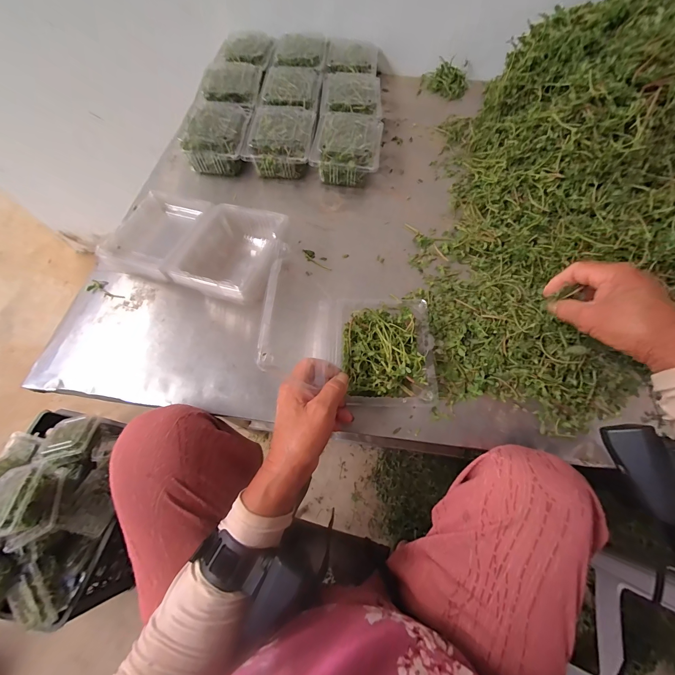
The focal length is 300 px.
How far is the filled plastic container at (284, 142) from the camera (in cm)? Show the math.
Endpoints: (279, 106), (279, 179)
Real size ≈ 12.9 cm
Size in pixels = 179 − 106 = 73 px
Distance = focal length × real size ÷ size in pixels = 300 × 12.9 ÷ 73 = 53.0 cm
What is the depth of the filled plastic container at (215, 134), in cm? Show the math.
Endpoints: (214, 101), (214, 175)
Real size ≈ 13.2 cm
Size in pixels = 175 − 101 = 74 px
Distance = focal length × real size ÷ size in pixels = 300 × 13.2 ÷ 74 = 53.5 cm
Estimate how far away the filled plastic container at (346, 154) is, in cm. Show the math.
Endpoints: (346, 113), (346, 186)
Real size ≈ 12.7 cm
Size in pixels = 186 − 113 = 73 px
Distance = focal length × real size ÷ size in pixels = 300 × 12.7 ÷ 73 = 52.2 cm
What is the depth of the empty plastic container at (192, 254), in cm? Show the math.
Endpoints: (106, 237), (268, 276)
Real size ≈ 22.9 cm
Size in pixels = √((268 − 106)² + (276 − 237)²) = 167 px
Distance = focal length × real size ÷ size in pixels = 300 × 22.9 ÷ 167 = 41.1 cm
